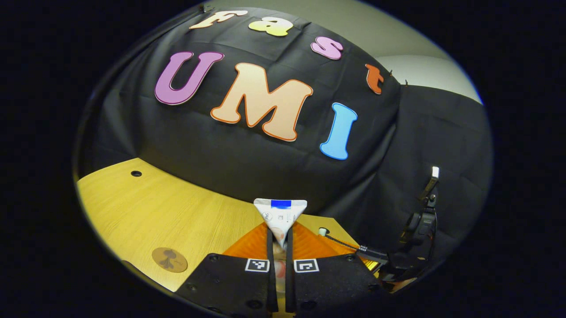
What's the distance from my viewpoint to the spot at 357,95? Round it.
Close to 0.60 metres.

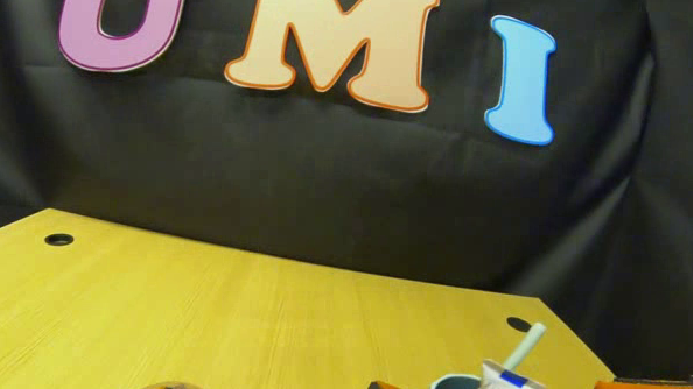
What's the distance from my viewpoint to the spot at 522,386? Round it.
Close to 0.18 metres.

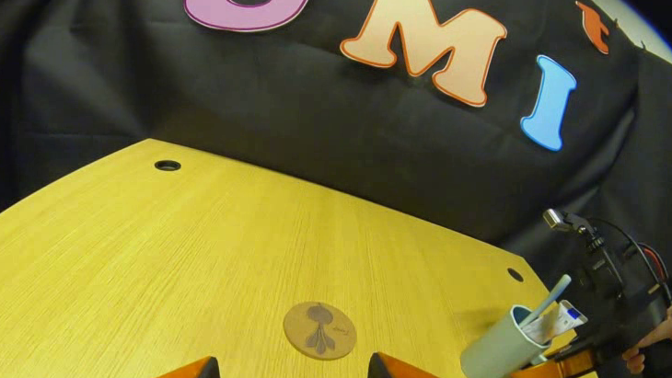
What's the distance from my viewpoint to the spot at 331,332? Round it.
Close to 0.29 metres.

